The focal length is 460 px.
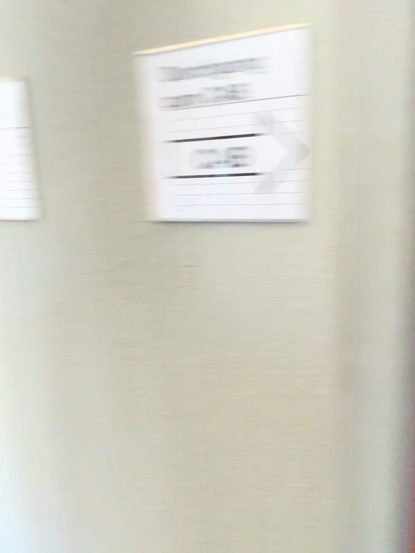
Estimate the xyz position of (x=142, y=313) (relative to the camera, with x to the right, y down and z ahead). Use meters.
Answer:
(-0.09, 0.06, 0.68)

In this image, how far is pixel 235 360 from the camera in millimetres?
630

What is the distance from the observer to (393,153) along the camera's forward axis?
455 mm

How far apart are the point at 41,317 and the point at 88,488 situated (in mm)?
316

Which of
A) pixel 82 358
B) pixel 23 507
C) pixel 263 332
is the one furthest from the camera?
pixel 23 507

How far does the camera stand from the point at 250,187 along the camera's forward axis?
57cm

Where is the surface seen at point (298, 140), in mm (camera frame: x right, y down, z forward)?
(106, -150, 531)

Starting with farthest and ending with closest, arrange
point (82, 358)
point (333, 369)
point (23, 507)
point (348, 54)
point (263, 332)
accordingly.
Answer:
point (23, 507) > point (82, 358) > point (263, 332) > point (333, 369) > point (348, 54)

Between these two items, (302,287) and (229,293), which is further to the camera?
(229,293)

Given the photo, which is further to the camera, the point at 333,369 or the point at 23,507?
the point at 23,507

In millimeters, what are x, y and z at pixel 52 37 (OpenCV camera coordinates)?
(-220, -332, 654)

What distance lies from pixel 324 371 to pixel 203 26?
1.46 ft

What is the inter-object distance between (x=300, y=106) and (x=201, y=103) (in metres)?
0.13

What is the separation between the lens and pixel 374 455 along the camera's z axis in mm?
531

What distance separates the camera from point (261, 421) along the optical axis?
632 millimetres

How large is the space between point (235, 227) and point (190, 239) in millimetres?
69

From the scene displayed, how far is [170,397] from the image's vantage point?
0.69 m

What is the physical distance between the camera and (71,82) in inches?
25.8

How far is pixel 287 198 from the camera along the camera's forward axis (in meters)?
0.55

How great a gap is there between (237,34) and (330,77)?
123mm

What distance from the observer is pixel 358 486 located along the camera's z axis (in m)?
0.55

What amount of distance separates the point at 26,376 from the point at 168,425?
30cm

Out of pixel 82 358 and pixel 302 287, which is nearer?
pixel 302 287
